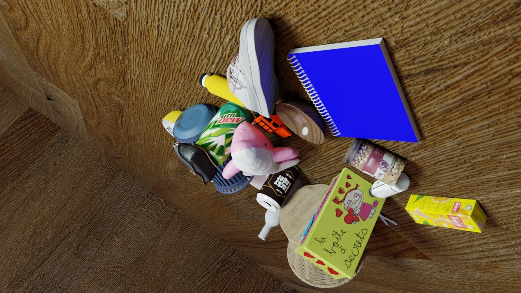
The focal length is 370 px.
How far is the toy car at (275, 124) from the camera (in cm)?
82.0
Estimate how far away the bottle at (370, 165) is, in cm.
72.1
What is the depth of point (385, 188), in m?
0.773
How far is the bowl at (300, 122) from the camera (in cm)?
74.6
